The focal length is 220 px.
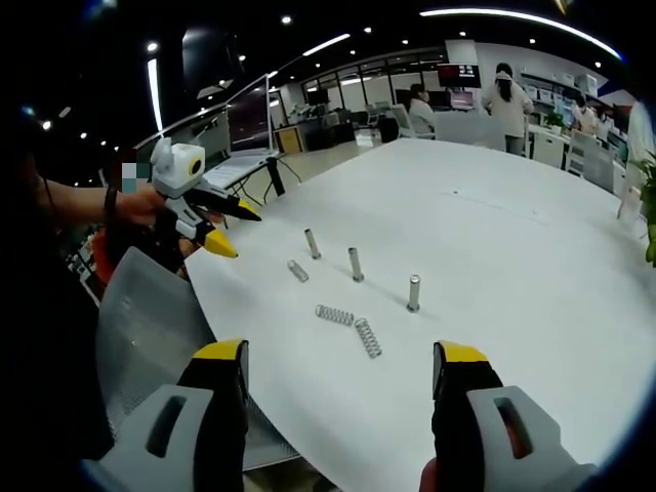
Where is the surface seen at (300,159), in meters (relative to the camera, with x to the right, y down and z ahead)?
(-0.762, -1.957, 4.331)

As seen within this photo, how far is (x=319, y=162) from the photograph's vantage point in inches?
147.55

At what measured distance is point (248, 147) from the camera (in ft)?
2.020

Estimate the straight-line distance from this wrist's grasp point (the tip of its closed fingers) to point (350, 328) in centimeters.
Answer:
14.5

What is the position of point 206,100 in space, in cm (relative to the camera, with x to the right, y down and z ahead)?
(-353.5, -407.8, 406.3)

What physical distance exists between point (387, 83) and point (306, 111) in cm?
221.2

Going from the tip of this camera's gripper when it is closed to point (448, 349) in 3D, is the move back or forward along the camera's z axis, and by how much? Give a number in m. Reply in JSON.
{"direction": "back", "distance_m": 0.049}

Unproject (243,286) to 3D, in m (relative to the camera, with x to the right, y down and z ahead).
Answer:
(-0.172, 0.066, 0.372)

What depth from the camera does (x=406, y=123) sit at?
197.9 cm

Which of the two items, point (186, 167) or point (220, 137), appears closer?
point (186, 167)

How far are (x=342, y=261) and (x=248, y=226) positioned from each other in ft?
1.105

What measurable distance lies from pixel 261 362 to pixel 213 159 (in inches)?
242.34

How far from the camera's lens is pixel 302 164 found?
12.782 feet

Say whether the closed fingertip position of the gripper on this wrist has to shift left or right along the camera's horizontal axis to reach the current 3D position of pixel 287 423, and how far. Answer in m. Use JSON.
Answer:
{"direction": "left", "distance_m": 0.057}

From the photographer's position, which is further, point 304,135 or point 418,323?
point 304,135

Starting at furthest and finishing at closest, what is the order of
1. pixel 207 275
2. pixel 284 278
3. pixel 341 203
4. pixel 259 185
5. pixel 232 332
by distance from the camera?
pixel 259 185, pixel 341 203, pixel 207 275, pixel 284 278, pixel 232 332

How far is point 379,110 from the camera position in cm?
458.5

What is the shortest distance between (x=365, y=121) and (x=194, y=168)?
5720 mm

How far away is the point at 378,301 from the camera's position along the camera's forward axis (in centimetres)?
28.7

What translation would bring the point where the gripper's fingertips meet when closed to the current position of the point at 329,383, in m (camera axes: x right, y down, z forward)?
(-0.012, 0.087, 0.085)

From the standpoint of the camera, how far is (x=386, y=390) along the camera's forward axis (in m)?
0.191

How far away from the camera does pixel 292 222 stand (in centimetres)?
51.9

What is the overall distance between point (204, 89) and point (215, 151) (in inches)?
71.52

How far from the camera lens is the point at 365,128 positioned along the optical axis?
4848mm

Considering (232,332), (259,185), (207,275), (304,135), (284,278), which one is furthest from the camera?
(304,135)

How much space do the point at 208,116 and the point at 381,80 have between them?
4719 millimetres

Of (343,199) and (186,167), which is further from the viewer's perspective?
(343,199)
